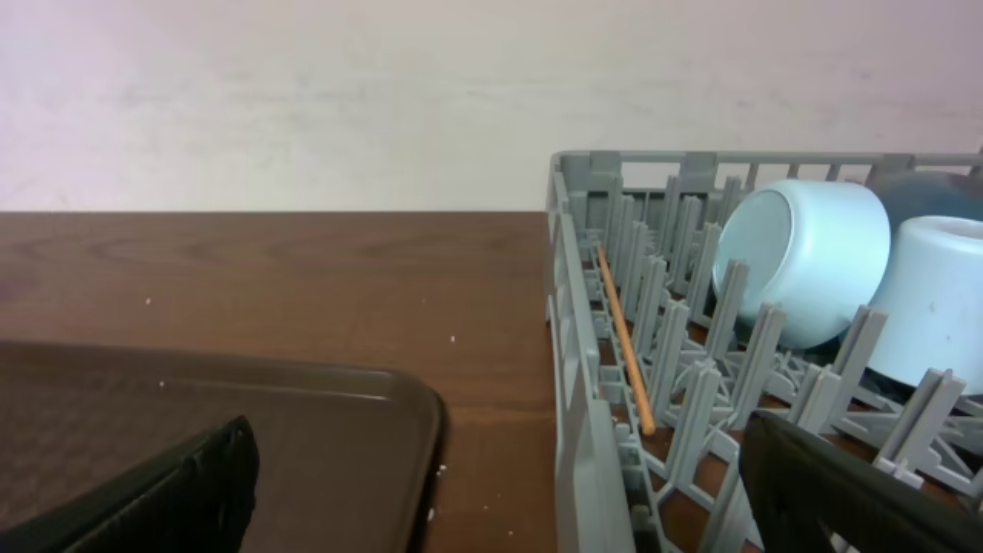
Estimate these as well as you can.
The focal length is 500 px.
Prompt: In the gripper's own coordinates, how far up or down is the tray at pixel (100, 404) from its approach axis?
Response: 14.9 cm down

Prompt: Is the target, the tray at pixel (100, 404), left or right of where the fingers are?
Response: left

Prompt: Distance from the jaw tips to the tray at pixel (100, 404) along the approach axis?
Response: 19.5 cm

